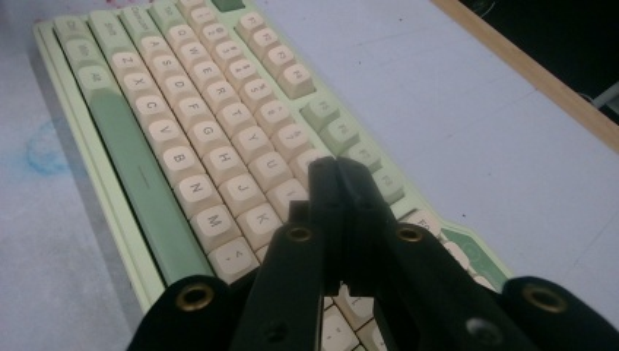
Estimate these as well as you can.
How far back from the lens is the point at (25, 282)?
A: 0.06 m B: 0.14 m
B
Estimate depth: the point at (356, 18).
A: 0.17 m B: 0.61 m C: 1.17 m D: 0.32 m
D
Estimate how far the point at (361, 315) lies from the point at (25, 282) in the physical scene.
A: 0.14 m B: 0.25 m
A
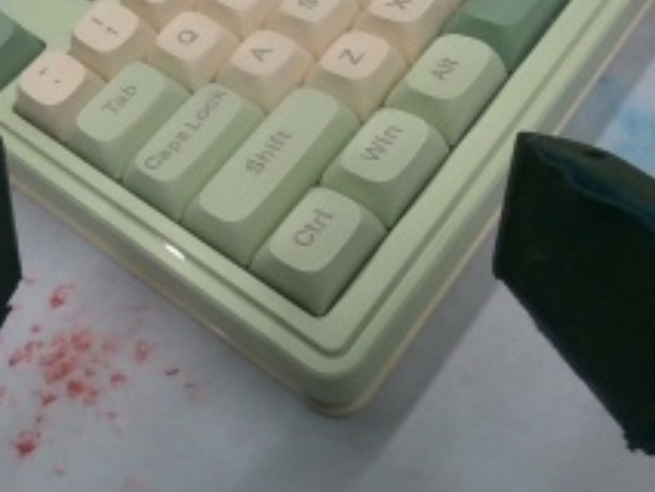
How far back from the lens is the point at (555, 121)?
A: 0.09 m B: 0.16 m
B
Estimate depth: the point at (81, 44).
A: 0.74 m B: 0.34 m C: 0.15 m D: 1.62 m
C
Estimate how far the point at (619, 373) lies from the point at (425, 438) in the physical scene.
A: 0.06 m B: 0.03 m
A
